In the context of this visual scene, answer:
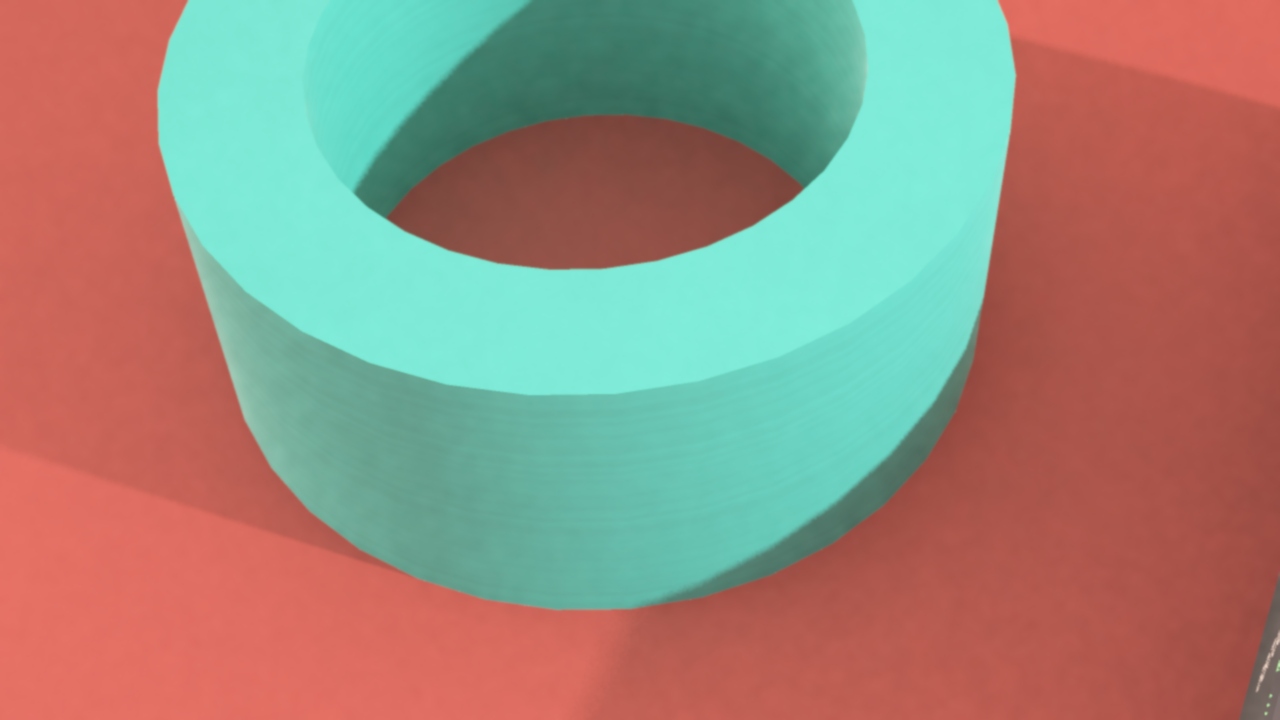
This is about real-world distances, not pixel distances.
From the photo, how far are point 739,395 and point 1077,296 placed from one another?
0.278ft

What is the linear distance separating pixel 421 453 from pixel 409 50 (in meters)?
0.079

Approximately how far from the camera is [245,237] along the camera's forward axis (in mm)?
247

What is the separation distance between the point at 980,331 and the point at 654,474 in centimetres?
7.4

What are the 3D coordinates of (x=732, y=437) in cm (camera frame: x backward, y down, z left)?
(-24.2, 0.9, -1.1)

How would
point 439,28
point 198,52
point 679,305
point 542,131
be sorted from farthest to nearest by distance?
point 542,131 > point 439,28 > point 198,52 > point 679,305

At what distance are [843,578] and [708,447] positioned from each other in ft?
0.128

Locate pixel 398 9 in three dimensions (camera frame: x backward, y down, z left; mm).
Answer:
(-292, -52, 36)

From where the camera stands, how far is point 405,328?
0.237m

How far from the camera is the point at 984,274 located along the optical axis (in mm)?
274

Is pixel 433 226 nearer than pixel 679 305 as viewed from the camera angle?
No

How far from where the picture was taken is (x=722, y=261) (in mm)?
242

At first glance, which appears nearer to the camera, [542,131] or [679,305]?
[679,305]

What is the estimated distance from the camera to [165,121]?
0.261m

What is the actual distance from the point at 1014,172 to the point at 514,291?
109 millimetres

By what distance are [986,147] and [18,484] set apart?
0.475ft

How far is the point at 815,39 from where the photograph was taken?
289mm

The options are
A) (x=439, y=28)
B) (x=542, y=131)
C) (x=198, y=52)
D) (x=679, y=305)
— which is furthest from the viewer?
(x=542, y=131)

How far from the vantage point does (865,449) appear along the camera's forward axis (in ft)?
0.857

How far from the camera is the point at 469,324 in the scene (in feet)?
0.779

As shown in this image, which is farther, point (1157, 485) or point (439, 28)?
point (439, 28)

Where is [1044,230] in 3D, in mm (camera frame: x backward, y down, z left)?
(-308, -20, -63)

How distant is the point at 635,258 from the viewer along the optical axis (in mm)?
307
